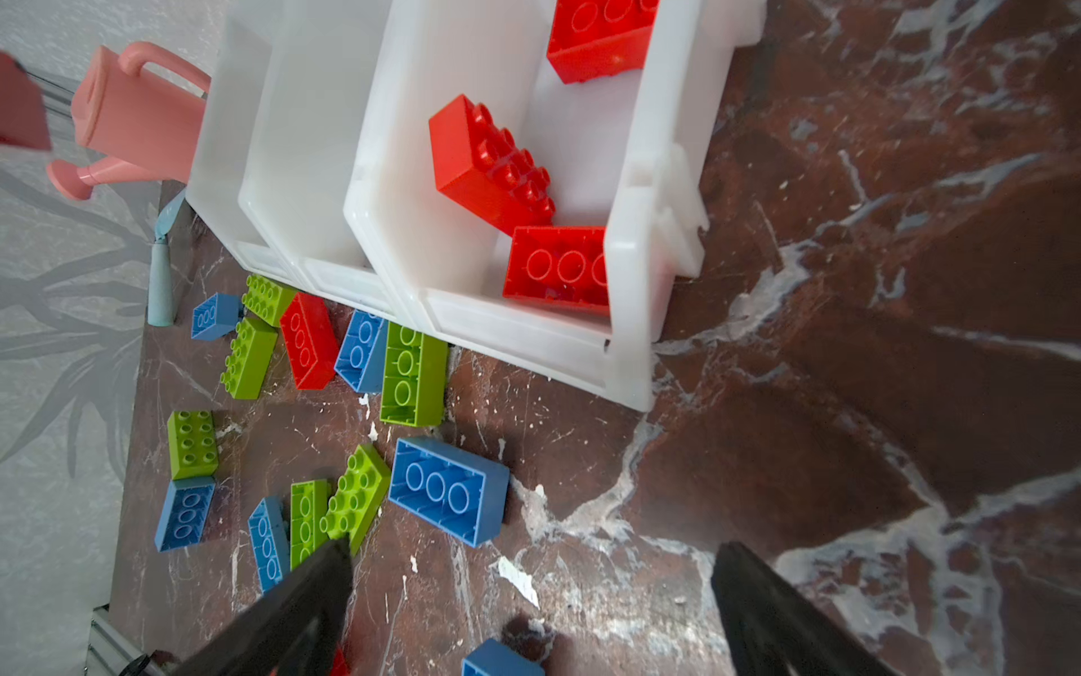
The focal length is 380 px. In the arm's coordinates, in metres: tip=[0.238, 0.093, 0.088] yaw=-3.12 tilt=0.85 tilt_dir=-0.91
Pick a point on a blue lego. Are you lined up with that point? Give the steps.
Blue lego: pixel (448, 484)
Where the gripper would land if lowered straight down: (630, 498)
Error right in the image ≈ -0.084 m
Error up in the image ≈ 0.001 m
Image right, in the arm's axes = (cos(yaw), sin(yaw)) = (cos(-3.12), sin(-3.12)) = (-1.000, -0.022)
Image up, in the arm's axes = (-sin(yaw), cos(yaw)) = (0.022, -1.000)
Move = error right * image right + error up * image up = -0.084 * (-1.000, -0.022) + 0.001 * (0.022, -1.000) = (0.084, 0.001) m
Target = tip + move = (0.238, 0.093) + (0.084, 0.001) = (0.322, 0.094) m
Distance to move = sqrt(0.084^2 + 0.001^2) = 0.084 m
Lined up (within 0.02 m)? 0.084 >= 0.02, so no
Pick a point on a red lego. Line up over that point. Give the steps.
Red lego: pixel (490, 177)
Where the gripper would land if lowered straight down: (630, 498)
Error right in the image ≈ -0.028 m
Error up in the image ≈ 0.118 m
Image right, in the arm's axes = (cos(yaw), sin(yaw)) = (cos(-3.12), sin(-3.12)) = (-1.000, -0.022)
Image up, in the arm's axes = (-sin(yaw), cos(yaw)) = (0.022, -1.000)
Move = error right * image right + error up * image up = -0.028 * (-1.000, -0.022) + 0.118 * (0.022, -1.000) = (0.031, -0.117) m
Target = tip + move = (0.238, 0.093) + (0.031, -0.117) = (0.269, -0.024) m
Distance to move = sqrt(0.031^2 + (-0.117)^2) = 0.121 m
Already lined up (within 0.02 m)? 0.121 >= 0.02, so no
